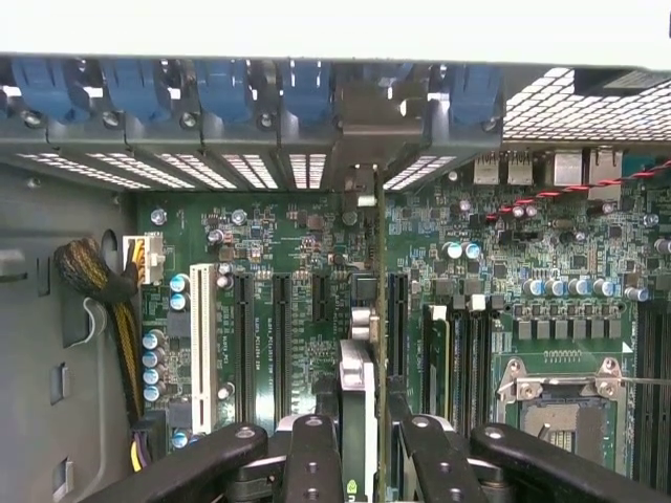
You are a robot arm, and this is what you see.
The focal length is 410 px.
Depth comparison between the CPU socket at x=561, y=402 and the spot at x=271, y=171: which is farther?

The CPU socket at x=561, y=402

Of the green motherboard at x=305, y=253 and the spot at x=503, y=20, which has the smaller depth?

The spot at x=503, y=20

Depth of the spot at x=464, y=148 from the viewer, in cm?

~11.8 cm

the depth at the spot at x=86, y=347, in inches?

~7.0 in

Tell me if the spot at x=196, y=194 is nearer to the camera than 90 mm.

No

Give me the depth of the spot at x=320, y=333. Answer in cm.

~22.3 cm

